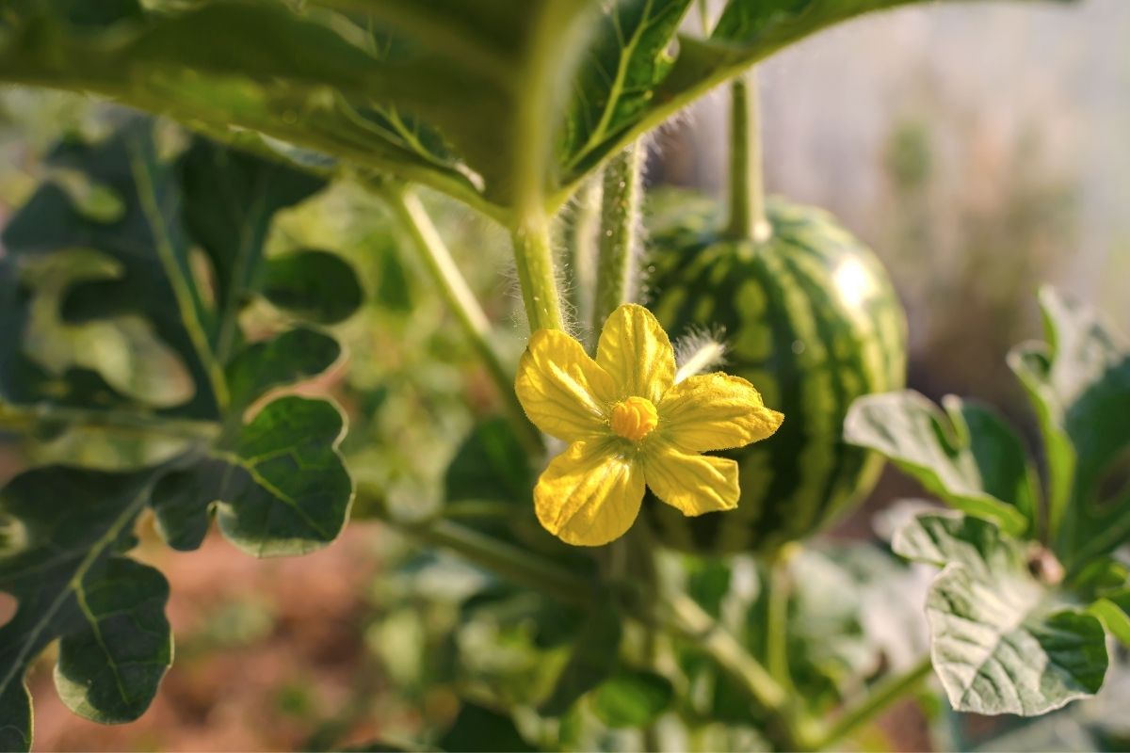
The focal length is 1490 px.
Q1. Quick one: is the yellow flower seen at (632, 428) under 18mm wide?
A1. no

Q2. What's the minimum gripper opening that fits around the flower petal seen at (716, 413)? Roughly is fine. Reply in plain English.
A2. Roughly 10mm.

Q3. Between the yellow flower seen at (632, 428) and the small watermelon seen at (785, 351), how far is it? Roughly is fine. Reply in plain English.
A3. approx 97mm

